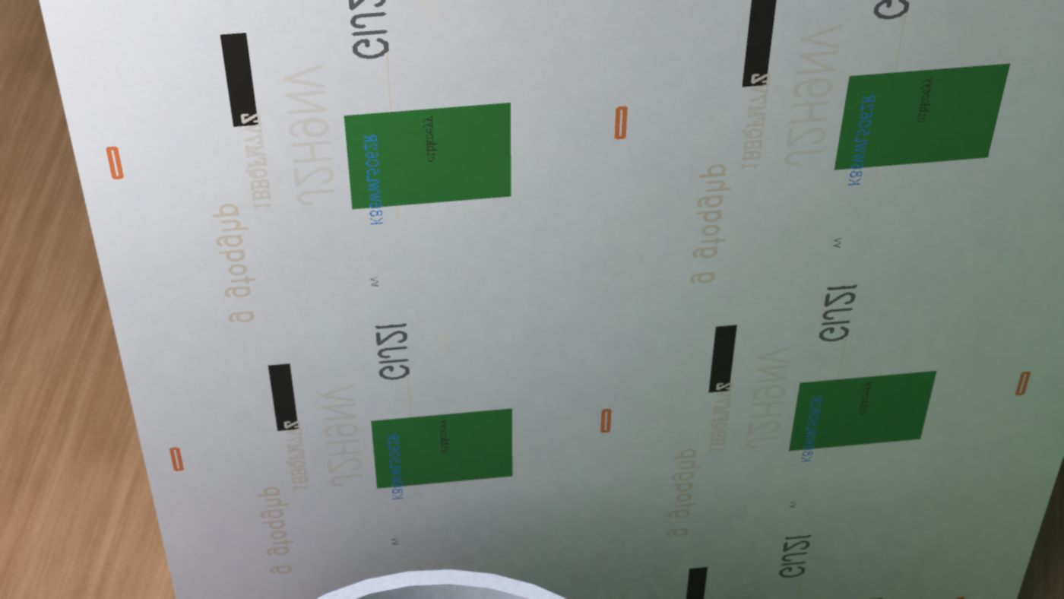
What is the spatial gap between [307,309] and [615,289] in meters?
0.05

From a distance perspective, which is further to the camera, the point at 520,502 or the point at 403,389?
the point at 520,502

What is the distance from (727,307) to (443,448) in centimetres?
6.1

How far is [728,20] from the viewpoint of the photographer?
1.074 feet

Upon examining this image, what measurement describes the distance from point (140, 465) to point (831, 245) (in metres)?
0.20

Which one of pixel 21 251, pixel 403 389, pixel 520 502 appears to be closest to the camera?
pixel 403 389

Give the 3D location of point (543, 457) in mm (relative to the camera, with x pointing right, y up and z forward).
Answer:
(2, -30, 409)

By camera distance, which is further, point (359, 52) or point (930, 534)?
point (930, 534)

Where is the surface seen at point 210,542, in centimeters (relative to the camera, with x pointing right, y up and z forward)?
(-6.1, -4.6, 41.8)

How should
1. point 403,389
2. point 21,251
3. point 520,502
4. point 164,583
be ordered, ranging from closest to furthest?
point 403,389 < point 520,502 < point 164,583 < point 21,251

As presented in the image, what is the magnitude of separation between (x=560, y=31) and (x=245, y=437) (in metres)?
0.11

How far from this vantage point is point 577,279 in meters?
0.37

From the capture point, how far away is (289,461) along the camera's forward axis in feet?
1.31

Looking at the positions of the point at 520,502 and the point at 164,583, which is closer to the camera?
the point at 520,502

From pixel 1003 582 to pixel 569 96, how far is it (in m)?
0.18

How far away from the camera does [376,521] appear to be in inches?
16.49

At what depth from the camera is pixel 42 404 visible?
20.52 inches

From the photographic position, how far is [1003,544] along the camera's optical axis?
0.45m

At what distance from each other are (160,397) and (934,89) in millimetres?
142

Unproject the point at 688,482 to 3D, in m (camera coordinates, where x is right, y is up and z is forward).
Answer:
(0.030, -0.035, 0.420)

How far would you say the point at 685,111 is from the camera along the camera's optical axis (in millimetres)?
341

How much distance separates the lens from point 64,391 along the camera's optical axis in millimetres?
524

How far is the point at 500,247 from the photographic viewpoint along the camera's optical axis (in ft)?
1.19
